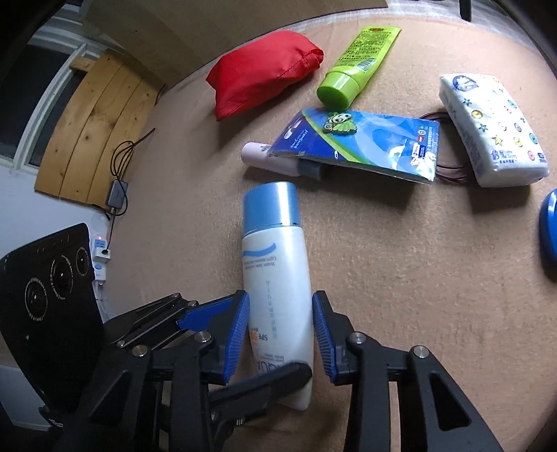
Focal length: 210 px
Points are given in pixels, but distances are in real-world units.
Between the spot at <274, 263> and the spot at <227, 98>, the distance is 15.5 cm.
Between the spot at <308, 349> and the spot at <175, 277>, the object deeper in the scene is the spot at <175, 277>.
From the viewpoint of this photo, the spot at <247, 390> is 7.4 cm away.
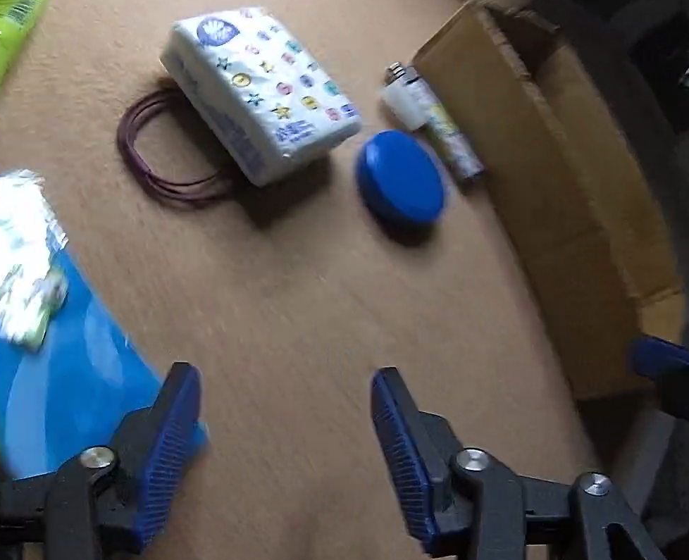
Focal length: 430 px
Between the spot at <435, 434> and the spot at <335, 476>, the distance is 7.3 cm.
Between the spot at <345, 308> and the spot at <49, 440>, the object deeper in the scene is the spot at <345, 308>.
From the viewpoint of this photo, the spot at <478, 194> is 26.1 cm away.
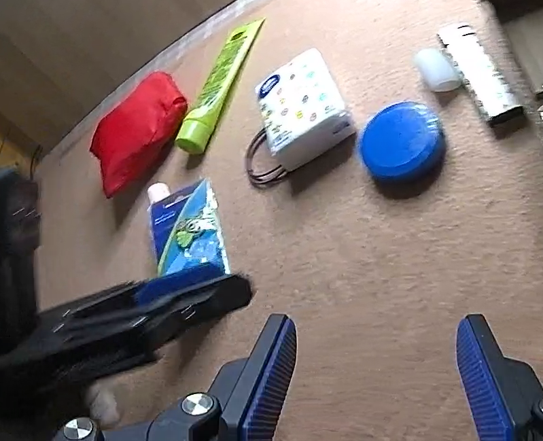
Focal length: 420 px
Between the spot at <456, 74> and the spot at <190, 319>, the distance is 20.2 cm.
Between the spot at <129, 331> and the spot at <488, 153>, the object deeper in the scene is the spot at <488, 153>.
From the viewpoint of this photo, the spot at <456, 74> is 22.1 cm away.
